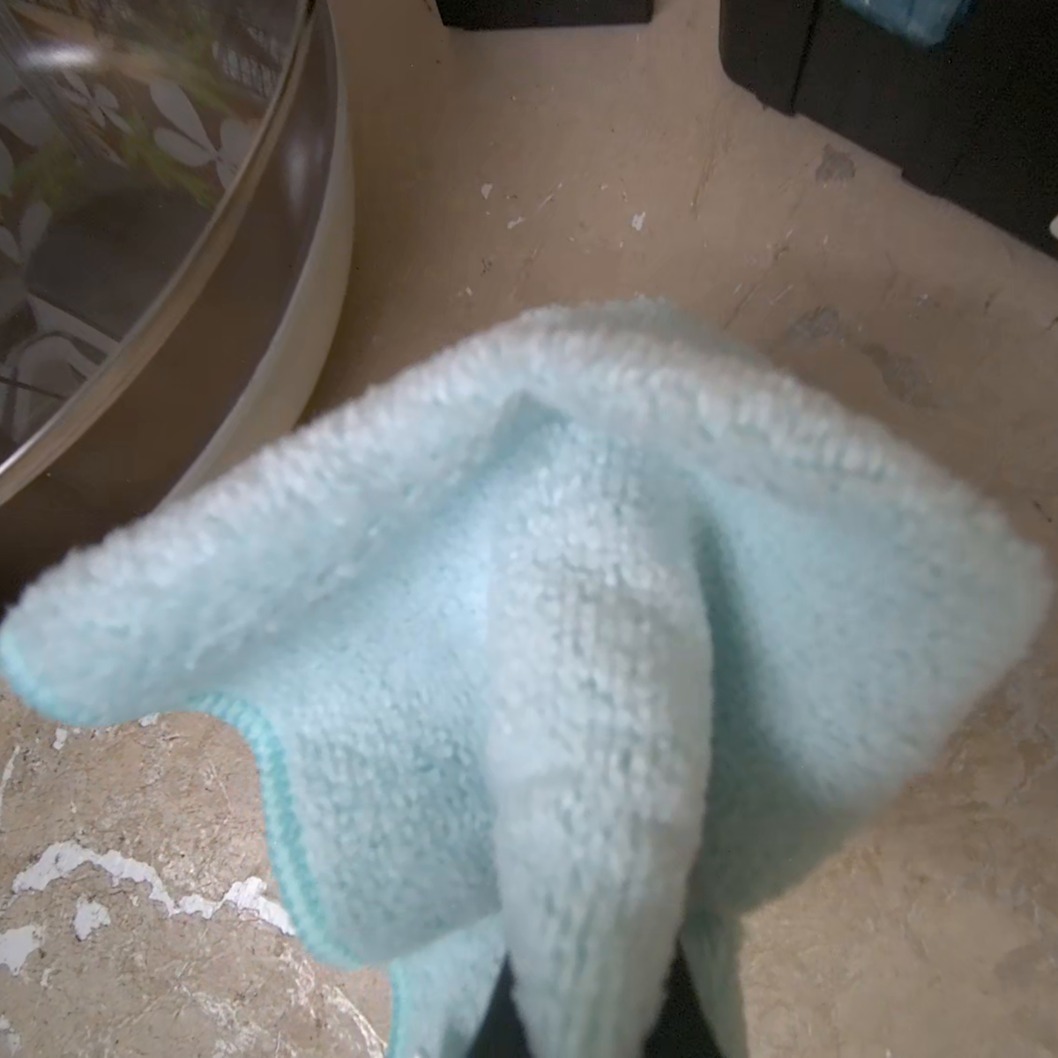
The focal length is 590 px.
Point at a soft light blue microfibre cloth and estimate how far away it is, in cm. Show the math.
Position in the image: (592, 614)
Edges: (303, 939), (722, 338)
Apparent size = √((722 − 303)² + (939 − 338)²) = 733 px
Actual size ≈ 8.3 cm
Distance from the camera = focal length × actual size / apparent size = 590 × 8.3 / 733 = 6.7 cm
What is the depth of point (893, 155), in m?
0.24
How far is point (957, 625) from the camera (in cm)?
6.4
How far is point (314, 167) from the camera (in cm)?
17.2
